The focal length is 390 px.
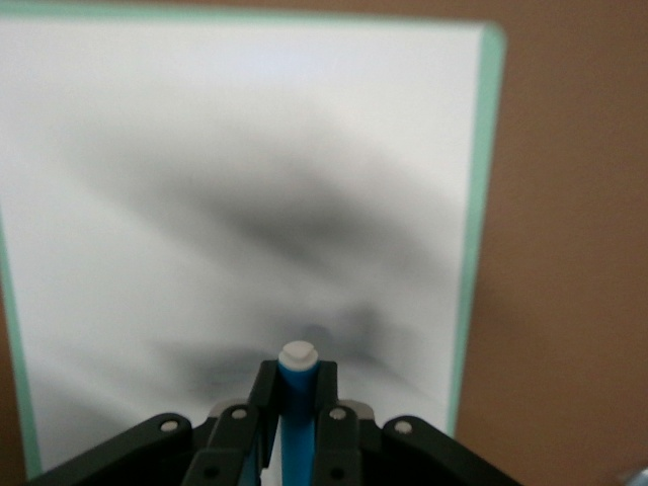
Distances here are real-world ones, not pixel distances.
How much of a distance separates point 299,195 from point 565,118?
12.5cm

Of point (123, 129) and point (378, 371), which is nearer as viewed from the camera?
point (123, 129)

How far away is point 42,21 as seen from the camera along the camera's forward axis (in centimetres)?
16.1

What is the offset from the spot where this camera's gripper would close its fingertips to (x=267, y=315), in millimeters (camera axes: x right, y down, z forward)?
(-18, -26, 26)

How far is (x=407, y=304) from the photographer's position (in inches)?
7.48

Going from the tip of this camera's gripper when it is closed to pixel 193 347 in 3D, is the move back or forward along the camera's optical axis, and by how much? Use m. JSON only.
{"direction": "forward", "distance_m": 0.028}

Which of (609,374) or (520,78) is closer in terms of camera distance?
(520,78)

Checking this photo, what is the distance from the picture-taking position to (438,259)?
18.6cm

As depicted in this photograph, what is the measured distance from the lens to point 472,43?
0.167 meters

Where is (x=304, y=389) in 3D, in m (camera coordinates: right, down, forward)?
(-0.008, 0.053, 0.143)

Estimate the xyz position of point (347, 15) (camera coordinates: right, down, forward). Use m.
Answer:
(0.009, -0.096, 0.163)

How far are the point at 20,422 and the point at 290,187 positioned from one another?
0.184 meters

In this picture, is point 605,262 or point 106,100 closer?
point 106,100

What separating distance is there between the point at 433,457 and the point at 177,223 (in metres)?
0.140

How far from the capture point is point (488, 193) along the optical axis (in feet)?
0.594

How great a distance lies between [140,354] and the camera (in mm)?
192

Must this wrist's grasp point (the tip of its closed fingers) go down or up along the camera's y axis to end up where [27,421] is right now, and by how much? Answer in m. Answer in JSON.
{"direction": "down", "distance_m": 0.031}

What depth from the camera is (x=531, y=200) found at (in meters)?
0.182

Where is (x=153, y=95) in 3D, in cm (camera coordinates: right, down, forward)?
(-7.5, -6.4, 16.8)

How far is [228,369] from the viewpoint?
19.5 cm

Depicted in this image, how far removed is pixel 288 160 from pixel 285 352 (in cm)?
8.3

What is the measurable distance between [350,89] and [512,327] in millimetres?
139

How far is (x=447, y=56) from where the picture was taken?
6.59 inches

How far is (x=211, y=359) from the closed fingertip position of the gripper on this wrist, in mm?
55

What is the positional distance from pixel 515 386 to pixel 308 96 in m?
0.177
